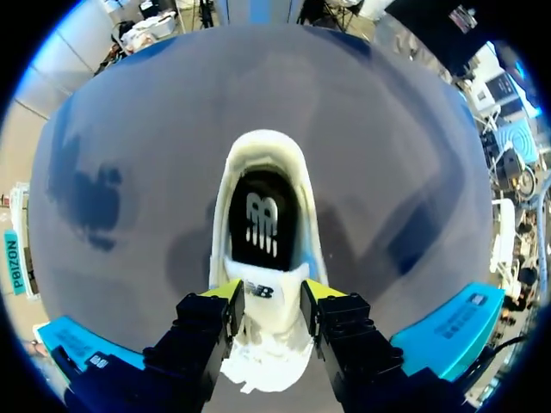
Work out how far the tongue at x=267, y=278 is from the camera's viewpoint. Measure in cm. 11.3
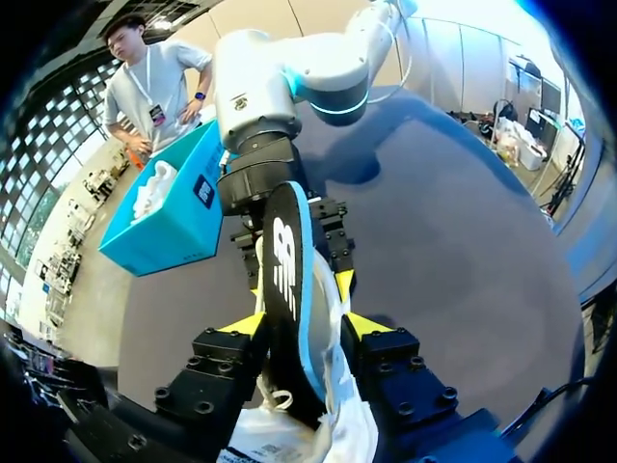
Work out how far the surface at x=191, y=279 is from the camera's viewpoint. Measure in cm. 33.3
